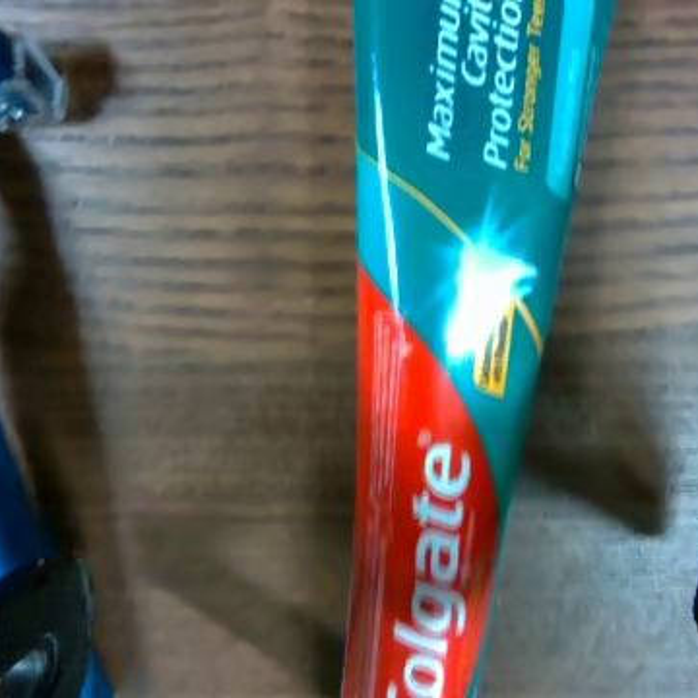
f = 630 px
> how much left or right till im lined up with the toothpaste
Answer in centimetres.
right: 0.7
